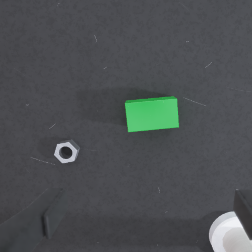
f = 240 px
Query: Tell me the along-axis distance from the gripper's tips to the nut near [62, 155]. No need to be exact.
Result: roughly 26 cm
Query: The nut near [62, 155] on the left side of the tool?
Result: yes
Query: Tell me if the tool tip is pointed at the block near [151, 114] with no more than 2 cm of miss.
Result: yes
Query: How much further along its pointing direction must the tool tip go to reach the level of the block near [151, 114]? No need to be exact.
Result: roughly 24 cm
